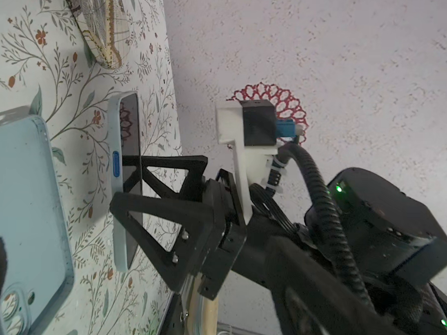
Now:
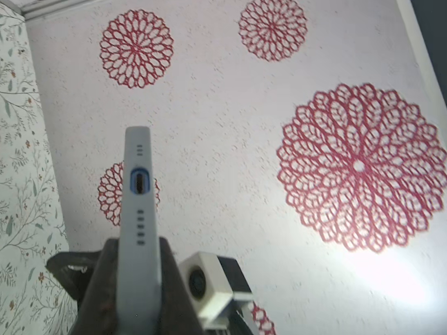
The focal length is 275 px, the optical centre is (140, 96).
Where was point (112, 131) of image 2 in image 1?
[250, 43]
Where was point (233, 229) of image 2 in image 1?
[417, 197]
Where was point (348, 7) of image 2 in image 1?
out of view
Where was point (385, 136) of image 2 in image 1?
out of view
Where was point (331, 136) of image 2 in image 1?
out of view
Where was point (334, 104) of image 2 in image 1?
out of view
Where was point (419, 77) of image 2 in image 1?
out of view
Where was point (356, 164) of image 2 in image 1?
out of view
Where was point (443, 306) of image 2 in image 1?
out of view
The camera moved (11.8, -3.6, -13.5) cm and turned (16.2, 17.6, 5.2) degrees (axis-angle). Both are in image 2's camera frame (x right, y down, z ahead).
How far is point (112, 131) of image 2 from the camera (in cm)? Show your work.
Same point in image 1: (250, 43)
Lens distortion: small
Corrected for the turn = (250, 43) rotated by (-16.2, -17.6, -5.2) degrees = (158, 118)
Disparity in x = 158 - 112 = 46 px
Pixels from centre = 158 - 140 = 18 px
Depth = (focal length · move right - pixels from centre · move ahead) / disparity = (275 · 11.8 - 18 · (-13.5)) / 46 = (3245 - (-243)) / 46 = 3488 / 46 = 75.8 cm
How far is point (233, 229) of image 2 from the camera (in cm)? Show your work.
Same point in image 1: (417, 197)
Lens distortion: small, but non-square pixels can throw off triangulation
Depth by eye ≈ 69.5 cm
